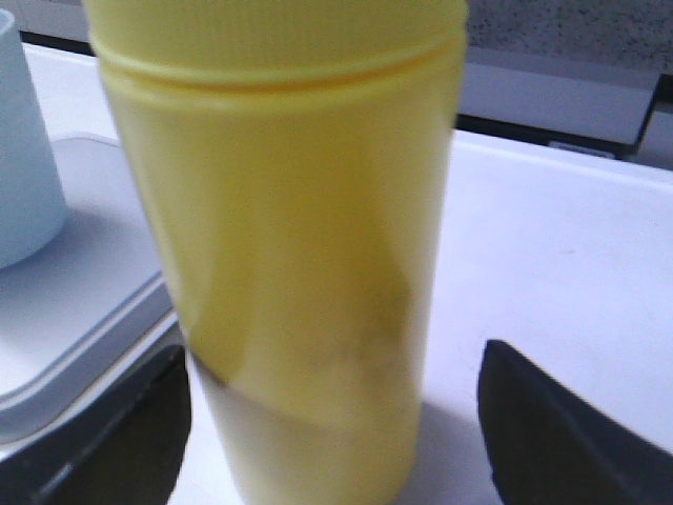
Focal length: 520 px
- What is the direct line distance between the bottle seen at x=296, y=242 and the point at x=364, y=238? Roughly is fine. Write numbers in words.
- One centimetre
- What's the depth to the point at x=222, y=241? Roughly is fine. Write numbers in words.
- Nine centimetres
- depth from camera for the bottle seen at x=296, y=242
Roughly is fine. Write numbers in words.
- Nine centimetres
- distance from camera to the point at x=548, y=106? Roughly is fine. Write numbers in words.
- Thirty-three centimetres
